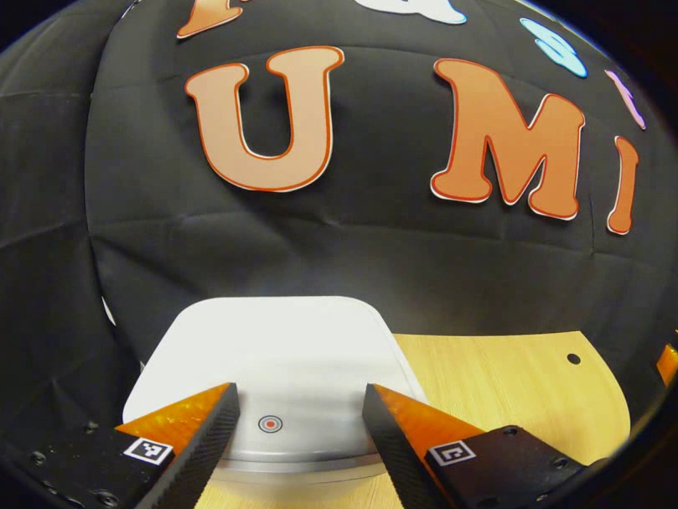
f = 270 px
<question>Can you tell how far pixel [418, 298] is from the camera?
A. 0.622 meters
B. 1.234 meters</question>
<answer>A. 0.622 meters</answer>
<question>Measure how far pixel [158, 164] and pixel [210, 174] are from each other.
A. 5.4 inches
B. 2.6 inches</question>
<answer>A. 5.4 inches</answer>
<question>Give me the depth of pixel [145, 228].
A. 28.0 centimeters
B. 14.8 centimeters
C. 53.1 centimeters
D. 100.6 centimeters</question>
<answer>C. 53.1 centimeters</answer>
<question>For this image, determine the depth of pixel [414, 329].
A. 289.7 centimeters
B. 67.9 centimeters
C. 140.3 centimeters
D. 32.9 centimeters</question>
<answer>B. 67.9 centimeters</answer>
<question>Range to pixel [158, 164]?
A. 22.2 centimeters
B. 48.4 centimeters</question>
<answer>B. 48.4 centimeters</answer>
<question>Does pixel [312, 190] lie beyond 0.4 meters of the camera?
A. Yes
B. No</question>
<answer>A. Yes</answer>
